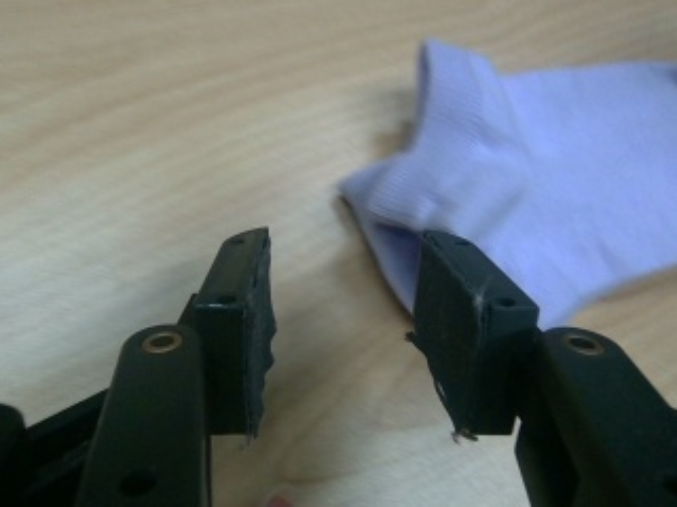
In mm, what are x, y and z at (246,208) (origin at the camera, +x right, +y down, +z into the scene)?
(-28, -14, 135)

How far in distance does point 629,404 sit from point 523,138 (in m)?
0.12

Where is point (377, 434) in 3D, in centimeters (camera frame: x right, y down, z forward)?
(1.0, 4.6, 11.8)

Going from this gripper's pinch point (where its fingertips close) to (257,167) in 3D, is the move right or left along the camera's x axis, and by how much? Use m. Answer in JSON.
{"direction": "left", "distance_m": 0.027}

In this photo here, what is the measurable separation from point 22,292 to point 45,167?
1.46 inches

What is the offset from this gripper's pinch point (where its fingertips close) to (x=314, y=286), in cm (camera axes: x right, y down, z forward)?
(-0.8, 0.3, 1.8)

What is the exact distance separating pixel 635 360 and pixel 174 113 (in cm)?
16.5

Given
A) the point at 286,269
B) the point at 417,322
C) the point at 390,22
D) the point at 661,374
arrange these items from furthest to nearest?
the point at 390,22, the point at 661,374, the point at 286,269, the point at 417,322

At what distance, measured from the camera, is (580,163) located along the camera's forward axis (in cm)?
16.7

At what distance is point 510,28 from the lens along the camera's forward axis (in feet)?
0.68

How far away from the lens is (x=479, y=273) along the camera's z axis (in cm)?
8.5

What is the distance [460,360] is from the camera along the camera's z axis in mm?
82

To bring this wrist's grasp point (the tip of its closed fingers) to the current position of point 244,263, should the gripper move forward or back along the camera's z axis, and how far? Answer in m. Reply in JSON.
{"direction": "back", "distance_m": 0.028}

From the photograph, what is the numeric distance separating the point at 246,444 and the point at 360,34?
0.500 feet

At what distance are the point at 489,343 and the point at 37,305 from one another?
104 millimetres

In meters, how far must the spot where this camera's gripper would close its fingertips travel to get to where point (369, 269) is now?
0.03

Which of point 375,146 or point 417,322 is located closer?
point 417,322

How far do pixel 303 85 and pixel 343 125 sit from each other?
21 millimetres

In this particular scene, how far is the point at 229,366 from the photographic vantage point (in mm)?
74

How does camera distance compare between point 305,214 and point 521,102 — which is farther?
point 521,102

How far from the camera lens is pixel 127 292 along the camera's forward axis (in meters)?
0.12

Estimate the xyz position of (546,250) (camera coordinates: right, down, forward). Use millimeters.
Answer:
(65, -1, 148)

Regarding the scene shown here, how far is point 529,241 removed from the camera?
5.81 inches

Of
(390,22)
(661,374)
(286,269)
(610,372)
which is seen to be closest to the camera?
(610,372)

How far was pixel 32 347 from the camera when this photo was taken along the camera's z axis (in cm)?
10.3

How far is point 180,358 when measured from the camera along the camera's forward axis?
0.07 m

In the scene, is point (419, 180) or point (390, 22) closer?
point (419, 180)
